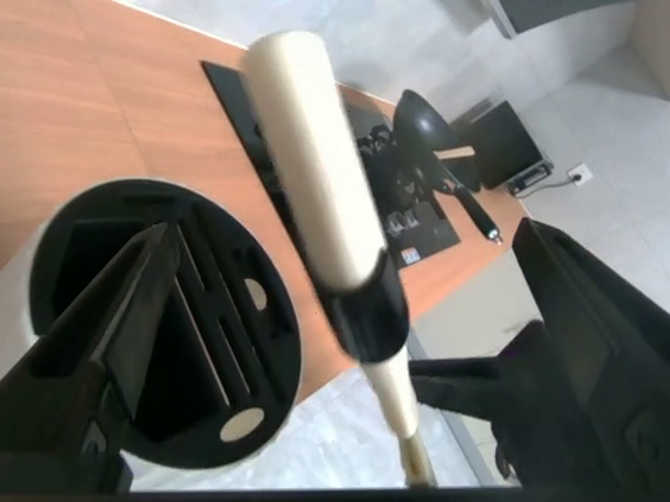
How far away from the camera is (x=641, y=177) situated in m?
1.80

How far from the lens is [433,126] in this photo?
1.02 meters

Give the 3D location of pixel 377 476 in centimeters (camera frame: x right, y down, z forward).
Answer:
(16.2, 86.6, 174.1)

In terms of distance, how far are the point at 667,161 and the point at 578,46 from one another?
1.935 ft

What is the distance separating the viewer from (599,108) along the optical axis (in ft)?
6.02

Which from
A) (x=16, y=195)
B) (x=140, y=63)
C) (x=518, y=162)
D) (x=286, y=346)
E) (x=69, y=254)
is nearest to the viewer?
(x=69, y=254)

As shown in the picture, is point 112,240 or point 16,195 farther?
point 16,195

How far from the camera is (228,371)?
0.653 ft

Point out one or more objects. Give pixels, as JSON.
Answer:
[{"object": "handle", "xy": [310, 166]}]

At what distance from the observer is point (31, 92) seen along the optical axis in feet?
1.37

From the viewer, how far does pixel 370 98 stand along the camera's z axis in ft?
4.04

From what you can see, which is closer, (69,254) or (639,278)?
(69,254)

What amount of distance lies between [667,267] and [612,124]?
1.932 ft

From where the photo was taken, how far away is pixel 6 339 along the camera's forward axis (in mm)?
160

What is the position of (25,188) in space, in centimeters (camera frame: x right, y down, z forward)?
(-25.9, -5.2, 36.9)

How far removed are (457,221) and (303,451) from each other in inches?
34.89

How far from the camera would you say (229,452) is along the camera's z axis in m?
0.18

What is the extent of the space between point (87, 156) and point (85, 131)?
0.107 feet
